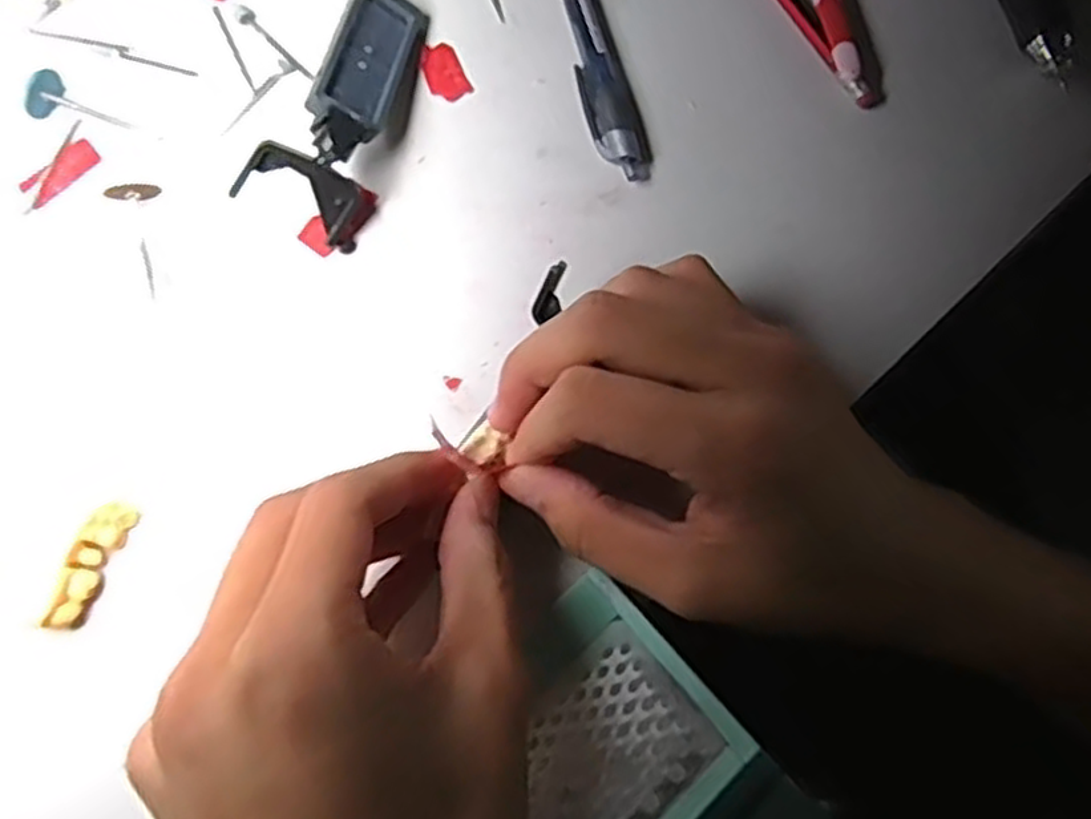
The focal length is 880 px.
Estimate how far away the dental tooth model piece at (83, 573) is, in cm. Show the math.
Edges: (121, 501), (52, 630)
True span ≈ 4.5 cm
Span in pixels = √((121 − 52)² + (630 − 501)²) = 146 px
Depth = focal length × true span ÷ span in pixels = 880 × 4.5 ÷ 146 = 27.1 cm
